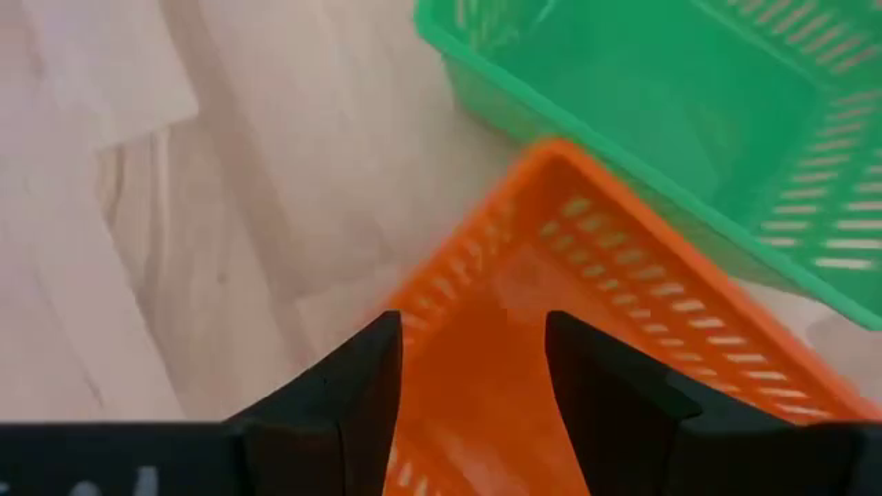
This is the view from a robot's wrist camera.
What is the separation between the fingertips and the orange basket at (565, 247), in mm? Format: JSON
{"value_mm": 58}
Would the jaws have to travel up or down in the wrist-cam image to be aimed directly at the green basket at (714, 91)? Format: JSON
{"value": "up"}
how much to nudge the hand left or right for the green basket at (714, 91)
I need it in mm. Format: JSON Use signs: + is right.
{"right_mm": 96}
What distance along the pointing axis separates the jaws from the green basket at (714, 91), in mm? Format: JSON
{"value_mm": 87}
